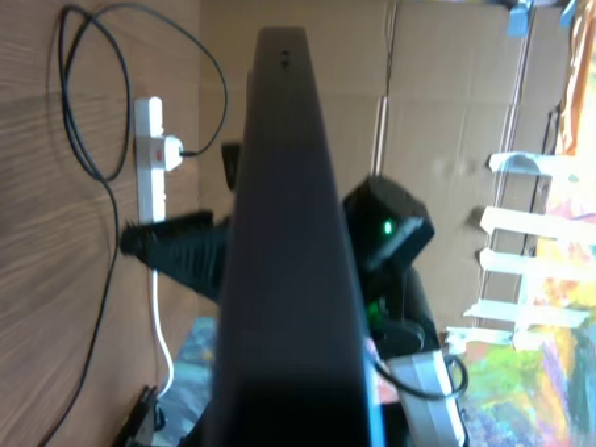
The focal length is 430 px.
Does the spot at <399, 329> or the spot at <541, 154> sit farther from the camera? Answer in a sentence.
Measured from the camera, the farther of the spot at <399, 329> and the spot at <541, 154> is the spot at <541, 154>.
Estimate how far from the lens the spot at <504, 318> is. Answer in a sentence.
The spot at <504, 318> is at a depth of 116.0 cm.
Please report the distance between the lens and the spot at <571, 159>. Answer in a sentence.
Relative to the camera, the spot at <571, 159> sits at a depth of 104.1 cm.
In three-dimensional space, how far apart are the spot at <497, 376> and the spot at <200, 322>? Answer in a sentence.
The distance separating the spot at <497, 376> and the spot at <200, 322> is roughly 84.1 cm.
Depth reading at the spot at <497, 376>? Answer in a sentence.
The camera depth at the spot at <497, 376> is 121.0 cm.
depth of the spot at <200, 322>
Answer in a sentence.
The spot at <200, 322> is at a depth of 116.3 cm.
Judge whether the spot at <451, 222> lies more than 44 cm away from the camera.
Yes
